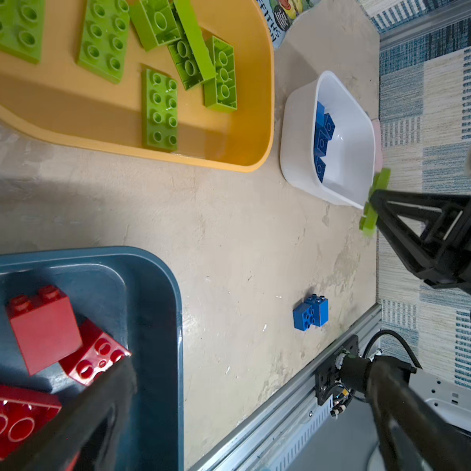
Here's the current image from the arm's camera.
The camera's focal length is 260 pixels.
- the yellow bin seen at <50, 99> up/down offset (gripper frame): up by 3.2 inches
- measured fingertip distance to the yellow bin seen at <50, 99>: 8.8 inches
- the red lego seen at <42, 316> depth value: 6.6 inches
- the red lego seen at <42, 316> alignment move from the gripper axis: left by 5.4 inches and down by 1.4 inches
